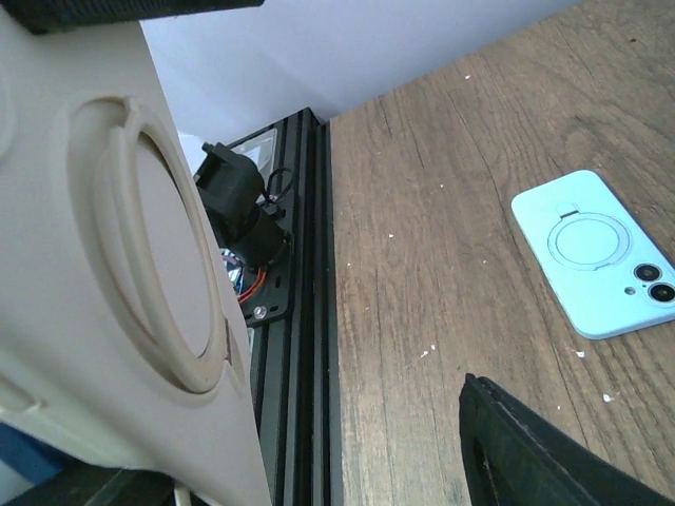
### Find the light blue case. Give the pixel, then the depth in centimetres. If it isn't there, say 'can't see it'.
column 597, row 263, 31.5 cm

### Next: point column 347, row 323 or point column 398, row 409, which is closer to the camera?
Point column 398, row 409

